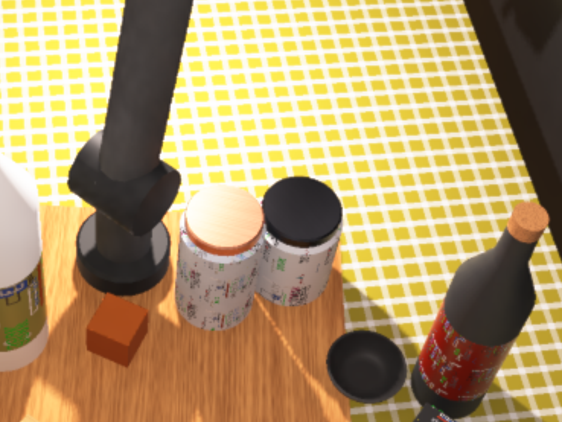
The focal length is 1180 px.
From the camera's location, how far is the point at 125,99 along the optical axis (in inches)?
41.28

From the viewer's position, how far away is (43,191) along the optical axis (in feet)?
4.290

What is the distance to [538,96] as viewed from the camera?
1539 millimetres

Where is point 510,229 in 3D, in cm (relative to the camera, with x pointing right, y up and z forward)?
(19.1, -1.5, 98.9)

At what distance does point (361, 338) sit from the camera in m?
1.223

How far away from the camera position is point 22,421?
1111 millimetres

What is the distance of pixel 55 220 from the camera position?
1284 mm

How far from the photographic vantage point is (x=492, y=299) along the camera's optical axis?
104.0 cm

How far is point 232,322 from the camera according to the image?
1216 millimetres

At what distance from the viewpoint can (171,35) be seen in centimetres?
100.0
